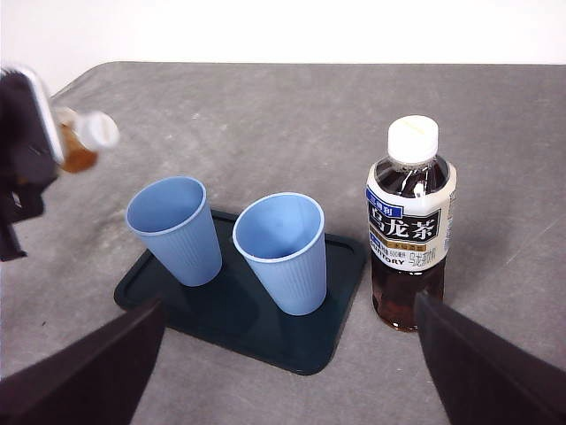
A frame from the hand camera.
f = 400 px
With respect to the fingers, the dark tray at (x=340, y=305) is located on the right.
The camera depth at the capped Suntory oolong tea bottle at (x=409, y=226) is 27 cm.
The lateral correction needed for the capped Suntory oolong tea bottle at (x=409, y=226) is to the right.
Along where the gripper points, the separation between its tips and the dark tray at (x=340, y=305) is 23 cm.
